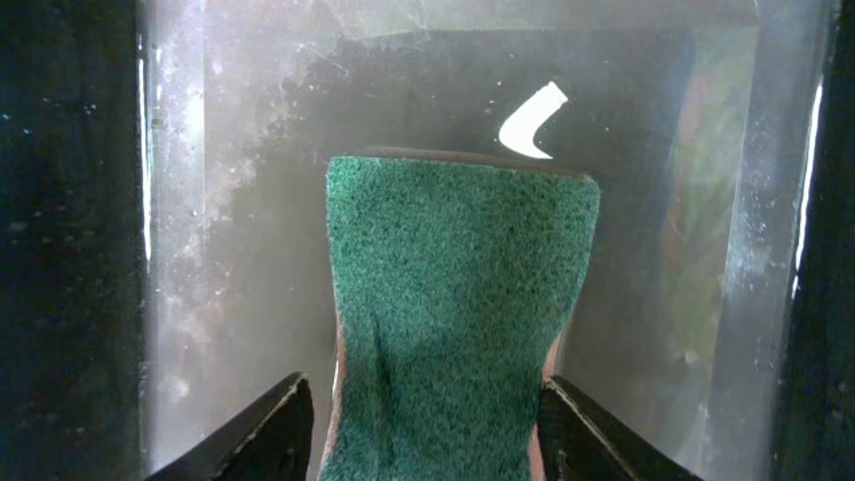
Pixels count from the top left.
**Question:** I'd like the distance from the camera to the green sponge at pixel column 461, row 238.
**Answer:** 8.6 cm or so.

**Question:** To line the hand up with the green sponge at pixel column 461, row 238, how far left or right, and how far up or down?
**Answer:** Translate 0.8 cm right and 3.5 cm up.

